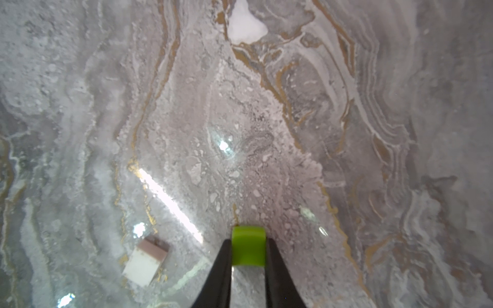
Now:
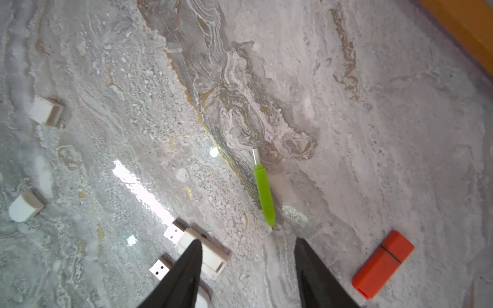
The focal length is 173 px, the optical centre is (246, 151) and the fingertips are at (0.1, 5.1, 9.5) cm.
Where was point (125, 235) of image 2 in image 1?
out of view
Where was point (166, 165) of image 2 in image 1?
out of view
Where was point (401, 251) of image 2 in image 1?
out of view
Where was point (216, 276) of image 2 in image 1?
out of view
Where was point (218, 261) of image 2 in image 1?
out of view
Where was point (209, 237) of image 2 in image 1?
out of view
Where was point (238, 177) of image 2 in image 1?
out of view
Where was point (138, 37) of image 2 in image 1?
[280, 162]
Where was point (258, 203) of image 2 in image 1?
out of view
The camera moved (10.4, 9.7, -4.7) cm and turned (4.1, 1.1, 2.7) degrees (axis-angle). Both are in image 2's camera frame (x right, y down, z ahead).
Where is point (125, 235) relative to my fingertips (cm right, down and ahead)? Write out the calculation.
Match in image 1: out of view, so can't triangulate
Depth ≈ 14.4 cm
Right of the camera ≈ -10.1 cm
Down from the camera ≈ 6.6 cm
From the fingertips = (right, down, depth) − fingertips = (-10.1, 6.6, 14.4) − (0.1, 5.1, 9.5) = (-10.2, 1.5, 4.9) cm
Between the fingers? no
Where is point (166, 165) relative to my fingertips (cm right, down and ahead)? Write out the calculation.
Match in image 1: out of view, so can't triangulate
Depth ≈ 14.2 cm
Right of the camera = (x − centre x) × depth ÷ focal length = (166 − 246) × 14.2 ÷ 173 = -6.6 cm
Down from the camera = (y − centre y) × depth ÷ focal length = (165 − 151) × 14.2 ÷ 173 = 1.1 cm
From the fingertips = (right, down, depth) − fingertips = (-6.6, 1.1, 14.2) − (0.1, 5.1, 9.5) = (-6.7, -4.0, 4.7) cm
Between the fingers? no
